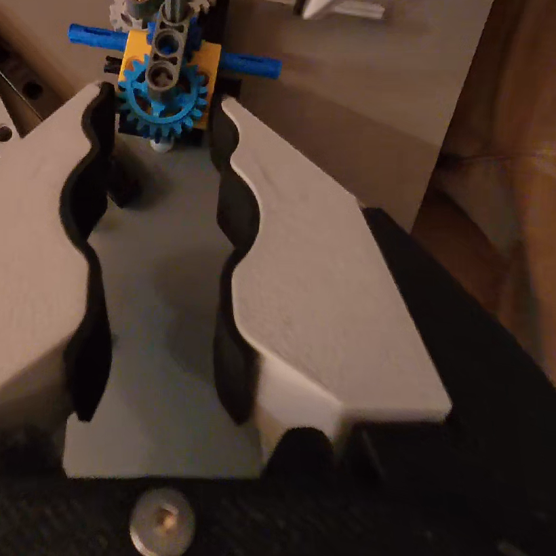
Next: point [529, 190] or point [439, 352], which is closer to the camera? point [439, 352]
What's the z-distance of point [507, 2] from the camera? 20.1 centimetres
quick check: point [152, 188] or point [211, 63] closer to cam? point [211, 63]
Which is at less depth: point [49, 378] or point [110, 91]? point [49, 378]
Can you estimate how far point [49, 378] is from point [529, 190]? 18.4 centimetres
